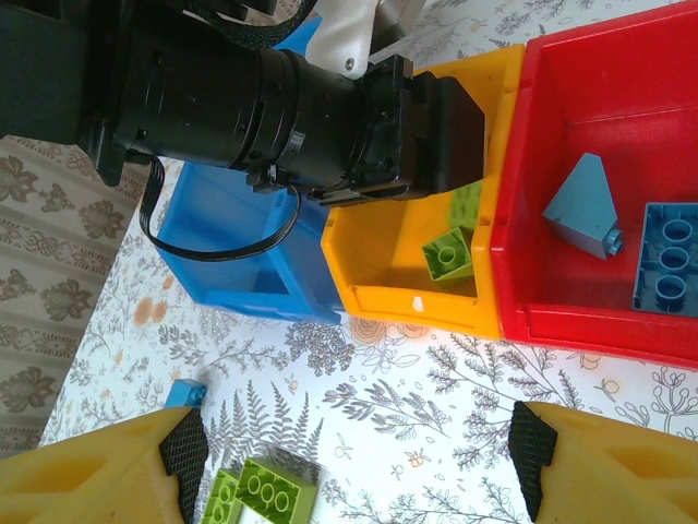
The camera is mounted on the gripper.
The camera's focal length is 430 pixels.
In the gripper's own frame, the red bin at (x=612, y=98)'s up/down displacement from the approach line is 5.2 cm up.
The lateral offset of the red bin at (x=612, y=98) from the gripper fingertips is 17.0 cm to the right.
